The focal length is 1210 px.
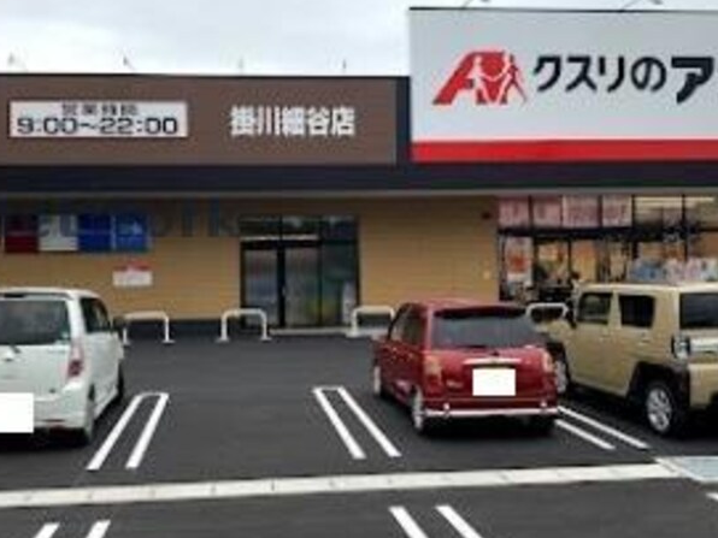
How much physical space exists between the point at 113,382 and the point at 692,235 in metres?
16.6

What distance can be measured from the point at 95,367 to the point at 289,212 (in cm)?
1345

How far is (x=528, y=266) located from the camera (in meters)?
27.1

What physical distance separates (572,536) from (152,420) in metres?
6.88

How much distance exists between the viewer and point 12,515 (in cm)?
940

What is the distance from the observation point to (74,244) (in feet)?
82.8

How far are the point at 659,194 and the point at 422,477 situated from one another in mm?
17206

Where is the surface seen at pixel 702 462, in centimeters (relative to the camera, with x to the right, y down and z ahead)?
(317, 179, 1138)

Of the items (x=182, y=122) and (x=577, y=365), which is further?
(x=182, y=122)

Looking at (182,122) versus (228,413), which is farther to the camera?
(182,122)

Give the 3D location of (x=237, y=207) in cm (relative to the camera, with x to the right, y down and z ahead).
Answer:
(-260, -132, 2585)

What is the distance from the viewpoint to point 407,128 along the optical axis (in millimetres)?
24861

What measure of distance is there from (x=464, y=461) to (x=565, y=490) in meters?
1.51

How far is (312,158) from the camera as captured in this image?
24447mm

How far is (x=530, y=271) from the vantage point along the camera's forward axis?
27131 mm

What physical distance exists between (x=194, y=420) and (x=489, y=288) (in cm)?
1328

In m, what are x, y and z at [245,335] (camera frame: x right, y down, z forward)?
(-2.41, 1.40, 25.57)

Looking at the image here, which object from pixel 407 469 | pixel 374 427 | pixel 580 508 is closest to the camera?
pixel 580 508

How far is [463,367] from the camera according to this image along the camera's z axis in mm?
12380

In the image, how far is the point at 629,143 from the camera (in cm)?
2581

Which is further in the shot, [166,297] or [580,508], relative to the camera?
[166,297]

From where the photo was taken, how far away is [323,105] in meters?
24.7

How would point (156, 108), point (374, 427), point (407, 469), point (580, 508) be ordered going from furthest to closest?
1. point (156, 108)
2. point (374, 427)
3. point (407, 469)
4. point (580, 508)
